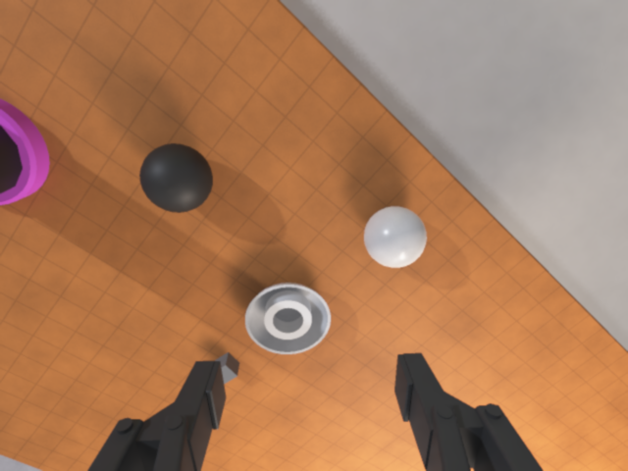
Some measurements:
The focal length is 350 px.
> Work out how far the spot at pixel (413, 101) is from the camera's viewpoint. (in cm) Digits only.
106
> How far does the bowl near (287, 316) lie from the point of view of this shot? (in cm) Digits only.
39
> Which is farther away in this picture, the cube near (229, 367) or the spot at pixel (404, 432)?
spot at pixel (404, 432)
